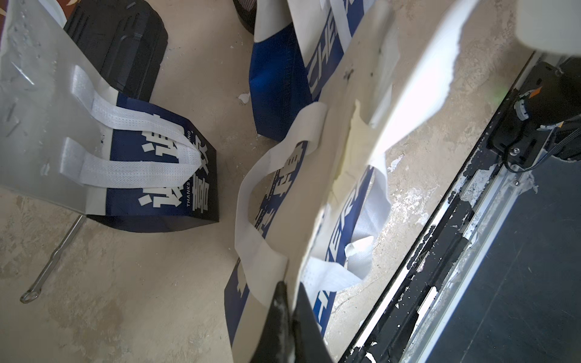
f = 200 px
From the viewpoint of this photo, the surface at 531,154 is 34 cm away.
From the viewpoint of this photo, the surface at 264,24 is 17 cm away.
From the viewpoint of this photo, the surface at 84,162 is 16 cm away.
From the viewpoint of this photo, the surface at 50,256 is 33 cm away.
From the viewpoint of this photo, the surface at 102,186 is 17 cm away.
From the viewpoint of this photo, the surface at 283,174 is 15 cm away.
